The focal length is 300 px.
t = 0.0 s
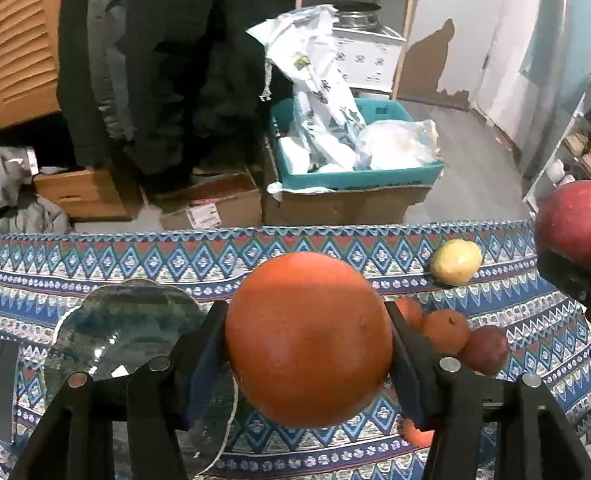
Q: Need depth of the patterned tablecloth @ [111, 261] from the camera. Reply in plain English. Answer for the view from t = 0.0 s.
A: The camera is 35.7 centimetres from the patterned tablecloth @ [111, 261].
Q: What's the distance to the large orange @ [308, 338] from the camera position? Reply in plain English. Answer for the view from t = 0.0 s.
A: Its depth is about 7.9 centimetres.
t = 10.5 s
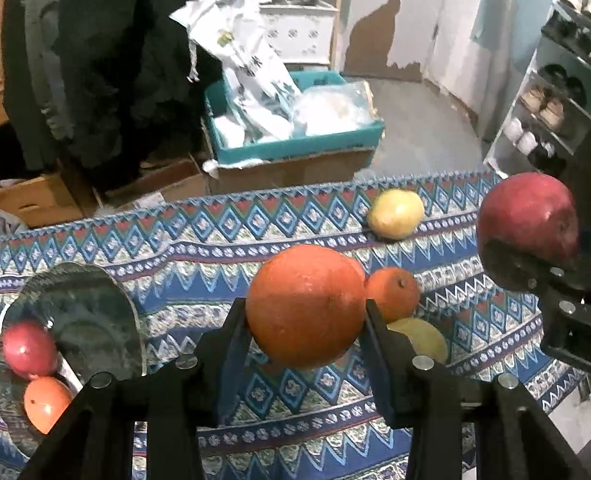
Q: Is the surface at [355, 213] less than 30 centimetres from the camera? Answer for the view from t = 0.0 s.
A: No.
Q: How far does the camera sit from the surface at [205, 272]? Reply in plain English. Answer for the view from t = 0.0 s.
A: The camera is 36.7 centimetres from the surface at [205, 272].
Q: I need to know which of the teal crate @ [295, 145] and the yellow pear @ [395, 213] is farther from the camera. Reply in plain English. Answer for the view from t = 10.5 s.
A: The teal crate is the more distant one.
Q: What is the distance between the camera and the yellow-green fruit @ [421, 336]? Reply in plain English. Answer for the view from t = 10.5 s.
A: Depth: 25.5 centimetres.
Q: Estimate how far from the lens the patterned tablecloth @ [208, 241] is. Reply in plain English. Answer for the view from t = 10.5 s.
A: It's roughly 34.5 centimetres from the lens.
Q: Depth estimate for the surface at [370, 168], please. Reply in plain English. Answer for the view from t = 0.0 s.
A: Somewhere near 57.6 centimetres.
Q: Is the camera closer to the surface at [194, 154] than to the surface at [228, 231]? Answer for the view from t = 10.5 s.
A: No.
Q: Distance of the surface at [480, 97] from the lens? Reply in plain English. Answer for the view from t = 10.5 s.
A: The surface at [480, 97] sits about 134.2 centimetres away.
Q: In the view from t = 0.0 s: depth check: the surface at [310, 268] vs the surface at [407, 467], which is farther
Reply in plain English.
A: The surface at [407, 467] is further away.
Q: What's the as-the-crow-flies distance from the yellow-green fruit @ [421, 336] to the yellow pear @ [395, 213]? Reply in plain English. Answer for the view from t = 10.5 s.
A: Roughly 15.7 centimetres.
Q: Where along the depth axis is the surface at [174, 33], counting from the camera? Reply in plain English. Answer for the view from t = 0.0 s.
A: I'd say 37.0 centimetres.
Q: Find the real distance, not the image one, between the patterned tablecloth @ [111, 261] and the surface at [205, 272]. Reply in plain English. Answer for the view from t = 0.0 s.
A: approx 14.1 centimetres
